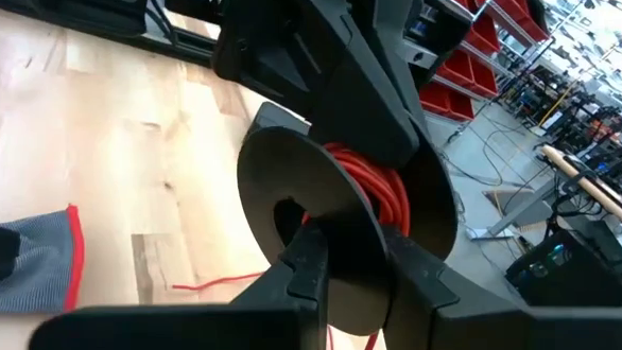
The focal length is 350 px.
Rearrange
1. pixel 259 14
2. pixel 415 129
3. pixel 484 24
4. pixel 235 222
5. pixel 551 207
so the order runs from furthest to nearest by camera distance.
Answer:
pixel 484 24 > pixel 551 207 > pixel 235 222 > pixel 259 14 > pixel 415 129

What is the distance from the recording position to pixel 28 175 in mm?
278

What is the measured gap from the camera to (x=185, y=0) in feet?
0.407

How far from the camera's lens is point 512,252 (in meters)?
2.540

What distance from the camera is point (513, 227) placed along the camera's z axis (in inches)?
113.88

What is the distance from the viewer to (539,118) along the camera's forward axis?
439.3 cm

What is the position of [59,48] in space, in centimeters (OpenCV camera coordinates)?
(-29.5, -14.9, 40.6)

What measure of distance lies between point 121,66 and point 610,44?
4.976 metres

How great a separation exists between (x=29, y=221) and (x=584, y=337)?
302 mm

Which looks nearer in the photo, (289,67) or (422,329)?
(422,329)

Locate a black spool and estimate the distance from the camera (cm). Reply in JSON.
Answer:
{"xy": [328, 209], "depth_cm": 9.1}

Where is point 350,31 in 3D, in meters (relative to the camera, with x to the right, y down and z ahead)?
(0.013, -0.045, 0.107)

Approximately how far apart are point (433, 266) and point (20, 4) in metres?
0.543

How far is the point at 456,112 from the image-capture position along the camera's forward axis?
3.360m

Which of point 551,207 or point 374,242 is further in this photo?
point 551,207

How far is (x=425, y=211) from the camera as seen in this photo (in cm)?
9.9

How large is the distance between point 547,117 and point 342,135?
17.187 ft

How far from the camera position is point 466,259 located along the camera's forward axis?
2128 millimetres
